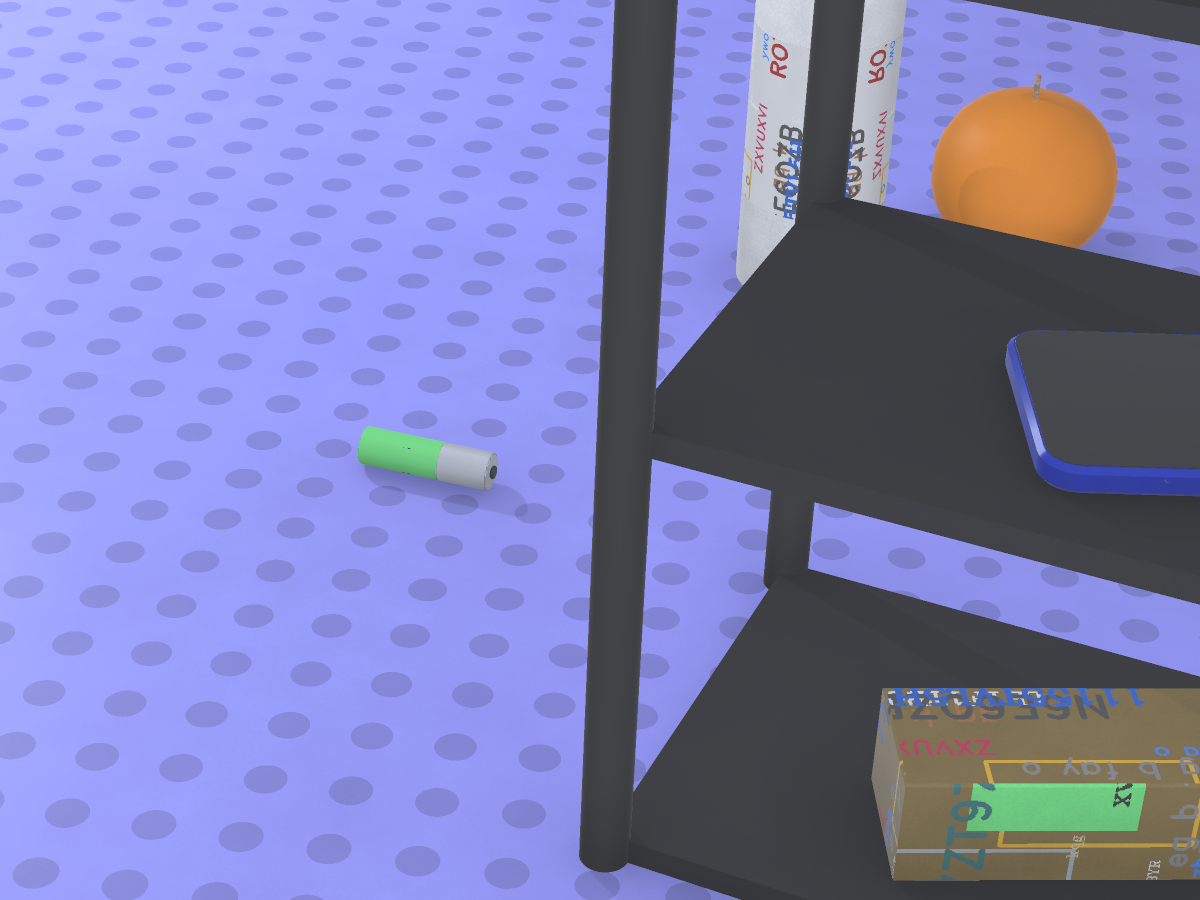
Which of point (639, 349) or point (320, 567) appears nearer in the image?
point (639, 349)

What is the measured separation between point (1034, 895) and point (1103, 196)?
1.326 ft

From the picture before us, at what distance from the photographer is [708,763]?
0.75 m

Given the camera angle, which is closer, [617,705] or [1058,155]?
[617,705]

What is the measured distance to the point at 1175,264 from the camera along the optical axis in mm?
1057

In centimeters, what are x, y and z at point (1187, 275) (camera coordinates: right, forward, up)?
(17.6, 72.5, 5.2)

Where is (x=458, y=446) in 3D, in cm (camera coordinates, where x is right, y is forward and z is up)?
(-5.2, 88.4, 0.1)

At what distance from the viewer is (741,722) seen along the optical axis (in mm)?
764

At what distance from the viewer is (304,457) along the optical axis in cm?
90.1

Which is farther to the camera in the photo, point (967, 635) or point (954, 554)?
point (954, 554)

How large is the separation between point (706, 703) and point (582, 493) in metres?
0.14

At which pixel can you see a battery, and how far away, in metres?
(428, 458), 0.882 metres

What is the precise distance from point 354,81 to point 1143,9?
70.7cm

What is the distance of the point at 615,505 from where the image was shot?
646 mm

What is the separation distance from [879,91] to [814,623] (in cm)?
25.8

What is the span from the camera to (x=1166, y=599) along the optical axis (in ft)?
2.77

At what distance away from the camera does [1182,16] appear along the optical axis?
526 mm

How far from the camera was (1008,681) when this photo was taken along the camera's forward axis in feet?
2.58
